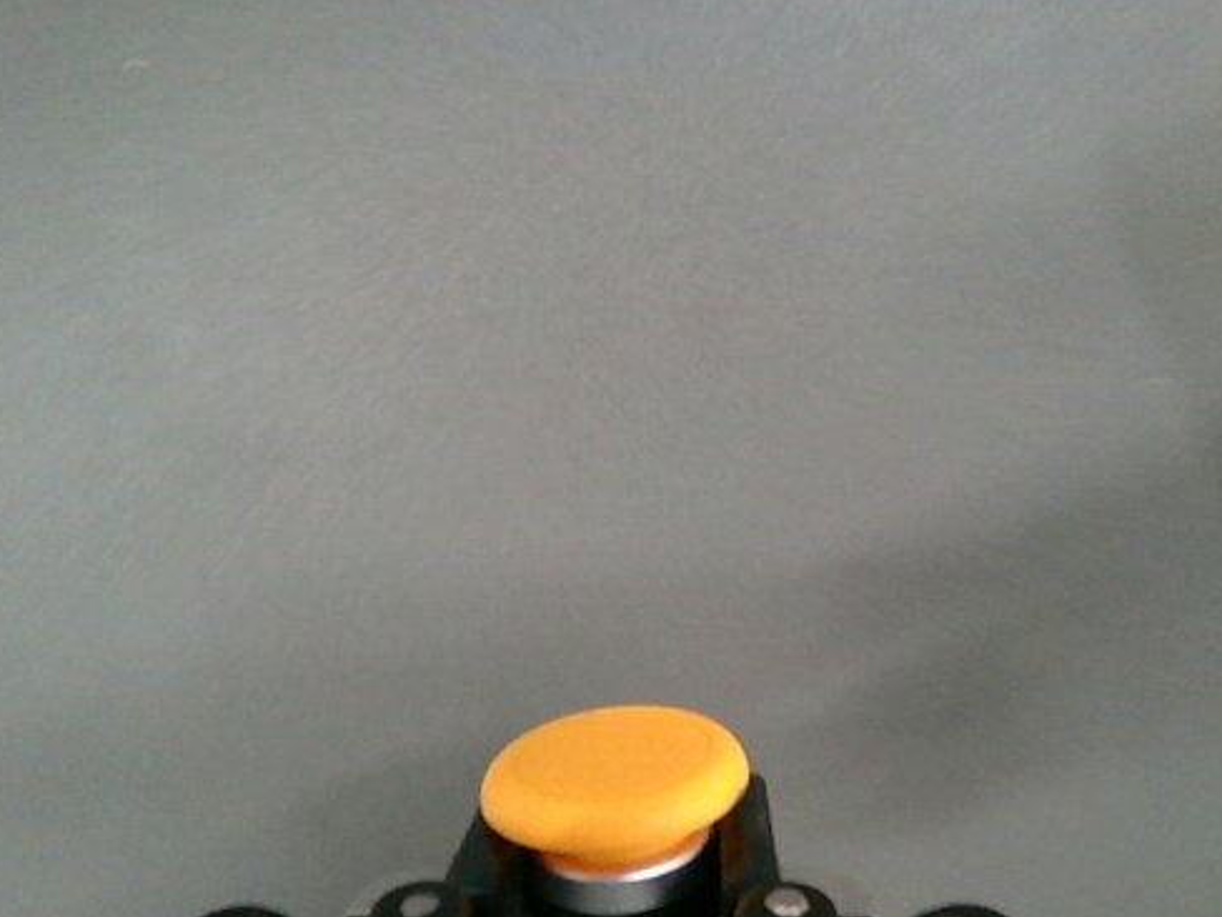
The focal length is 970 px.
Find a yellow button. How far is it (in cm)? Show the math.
Location: (604, 787)
Endpoints: (482, 790), (744, 790)
Apparent size = 744 - 482 = 262 px
Real size: about 3.8 cm
Distance from the camera = focal length * real size / apparent size = 970 * 3.8 / 262 = 14.1 cm
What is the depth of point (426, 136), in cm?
23.7
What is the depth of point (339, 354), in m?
0.249
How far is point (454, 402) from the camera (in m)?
0.251
